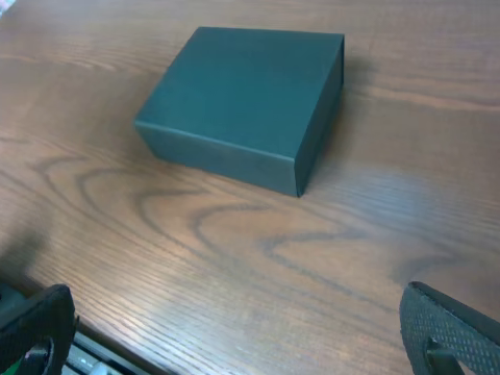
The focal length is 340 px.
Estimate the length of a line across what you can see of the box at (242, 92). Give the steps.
True span ≈ 18.5 cm
Endpoints: (220, 173), (260, 30)
Span in pixels = √((260 - 220)² + (173 - 30)²) = 148 px
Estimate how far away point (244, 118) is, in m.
0.357
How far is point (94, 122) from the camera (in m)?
0.559
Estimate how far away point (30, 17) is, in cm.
82.1
